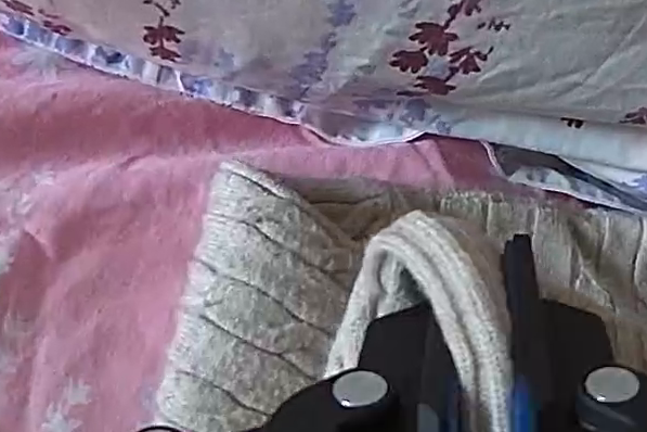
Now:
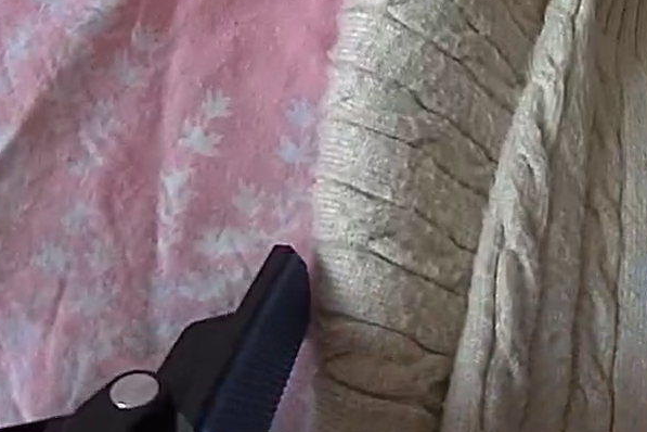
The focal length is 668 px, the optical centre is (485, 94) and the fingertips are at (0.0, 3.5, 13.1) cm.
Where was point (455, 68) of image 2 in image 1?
[273, 364]
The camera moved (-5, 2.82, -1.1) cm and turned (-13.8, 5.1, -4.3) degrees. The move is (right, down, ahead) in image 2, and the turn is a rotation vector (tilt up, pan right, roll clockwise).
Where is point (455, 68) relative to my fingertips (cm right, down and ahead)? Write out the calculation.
Same point in image 1: (273, 364)
Lens distortion: noticeable, but triangulation still works here
With the camera's turn undone = (273, 364) rotated by (13.8, -5.1, 4.3) degrees = (207, 178)
Shift in x = 207 - 455 = -248 px
Pixels from centre = 207 - 485 = -278 px
Depth = (focal length * move right - pixels from centre * move ahead) / shift = (668 * (-5) - (-278) * (-1.1)) / (-248) = (-3340 - 305.8) / (-248) = -3645.8 / (-248) = 14.7 cm
Right of the camera = (x - centre x) * depth / focal length = (455 - 485) * 14.7 / 668 = -0.7 cm
Down from the camera = (y - centre y) * depth / focal length = (68 - 94) * 14.7 / 668 = -0.6 cm
Offset = (right, down, depth) - fingertips = (-0.7, -0.6, 14.7) - (0.0, 3.5, 13.1) = (-0.7, -4.1, 1.6) cm
Would closing now pinch that exact spot? no
